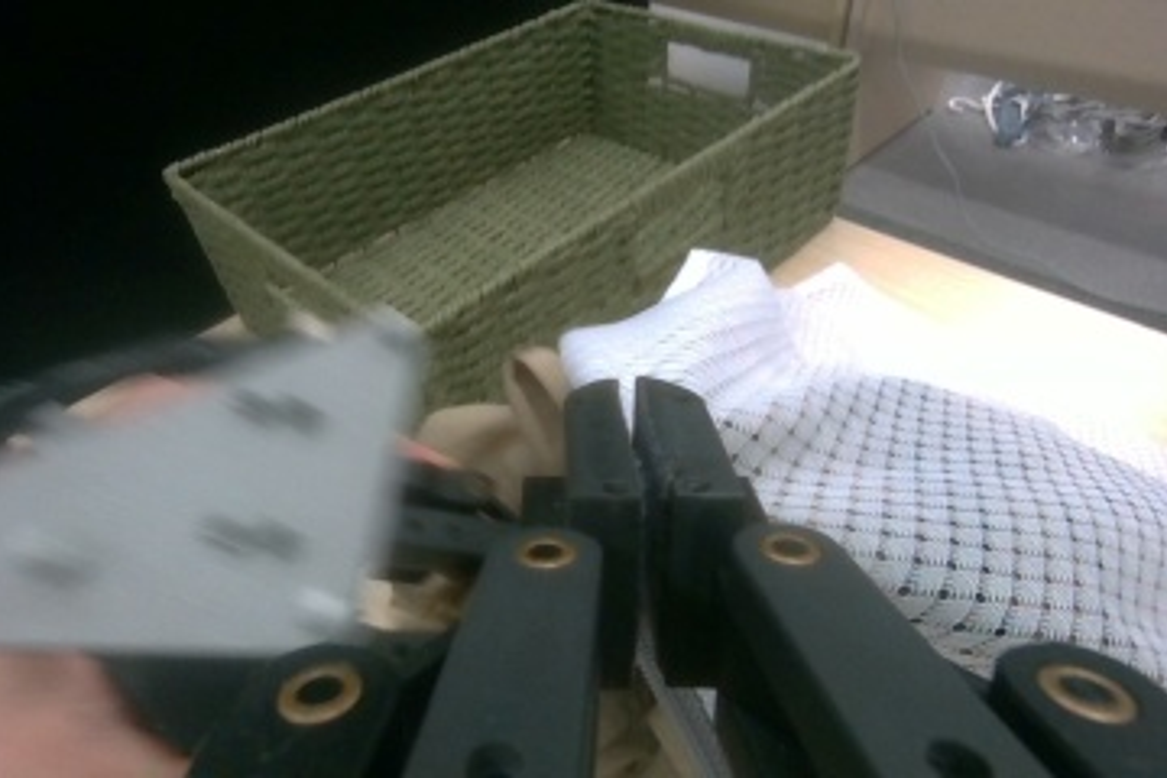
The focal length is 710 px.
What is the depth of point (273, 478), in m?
0.10
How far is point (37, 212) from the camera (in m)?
0.54
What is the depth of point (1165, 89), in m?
1.17
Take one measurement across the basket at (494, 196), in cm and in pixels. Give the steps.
Real size ≈ 43.0 cm
Opposite edges: (243, 317), (853, 71)
Apparent size = √((853 - 243)² + (317 - 71)²) = 658 px
